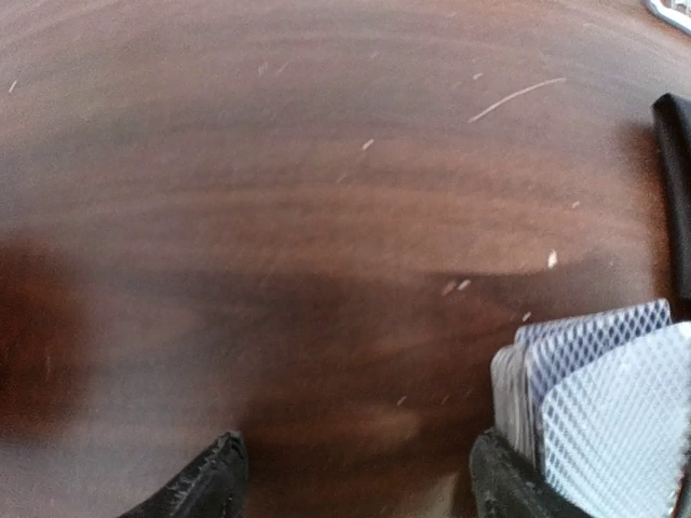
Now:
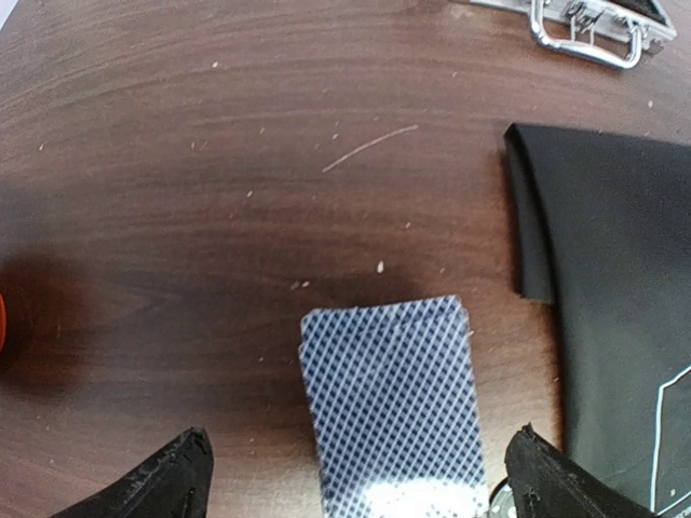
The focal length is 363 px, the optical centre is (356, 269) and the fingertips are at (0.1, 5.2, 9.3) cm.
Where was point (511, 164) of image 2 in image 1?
[661, 140]
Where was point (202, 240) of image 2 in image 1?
[292, 216]
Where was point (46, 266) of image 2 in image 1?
[19, 264]
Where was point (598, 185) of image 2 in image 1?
out of view
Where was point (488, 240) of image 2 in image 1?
[645, 227]
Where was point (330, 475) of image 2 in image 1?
out of view
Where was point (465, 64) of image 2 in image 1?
[592, 16]
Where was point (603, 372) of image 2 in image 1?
out of view
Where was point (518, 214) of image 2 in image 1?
[673, 199]
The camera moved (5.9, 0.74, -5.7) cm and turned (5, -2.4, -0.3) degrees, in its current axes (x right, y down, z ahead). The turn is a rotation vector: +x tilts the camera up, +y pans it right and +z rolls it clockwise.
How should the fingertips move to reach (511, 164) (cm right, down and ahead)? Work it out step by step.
In image 1: (661, 140)
Lens distortion: too large to triangulate
Depth ≈ 16.6 cm
Right of the camera ≈ 7.8 cm
Down from the camera ≈ -5.3 cm
From the fingertips = (right, down, depth) - fingertips = (7.8, -5.3, 16.6) - (0.1, 5.2, 9.3) = (7.7, -10.5, 7.3) cm
Would the fingertips close on that exact spot? no
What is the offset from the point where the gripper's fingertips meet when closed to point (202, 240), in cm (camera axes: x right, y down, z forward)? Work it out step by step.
In image 1: (292, 216)
Lens distortion: too large to triangulate
Depth ≈ 16.2 cm
Right of the camera ≈ -7.3 cm
Down from the camera ≈ -1.4 cm
From the fingertips = (right, down, depth) - fingertips = (-7.3, -1.4, 16.2) - (0.1, 5.2, 9.3) = (-7.4, -6.6, 6.9) cm
Would the fingertips close on that exact spot? no
